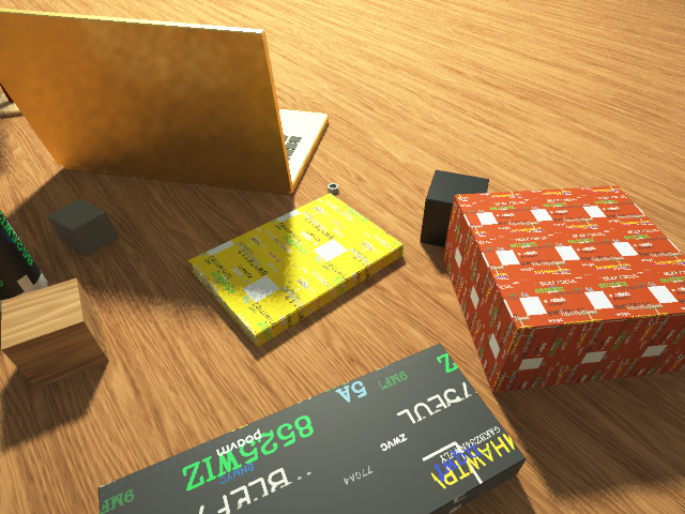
The z-distance from the camera to point (390, 290) is 43.0 centimetres.
Measured from the camera, the cube located at (52, 333) is 33.8 centimetres away.
The cube located at (52, 333) lies at a distance from the laptop located at (148, 96) of about 26.0 centimetres.
Checking the book located at (293, 266) against point (638, 341), the one with less depth is point (638, 341).
The laptop located at (148, 96) sits 47.5 centimetres from the camera.
The depth of point (559, 419) is 32.9 centimetres.
Comparing point (234, 360) and point (286, 32), the smaller distance from the camera belongs to point (234, 360).
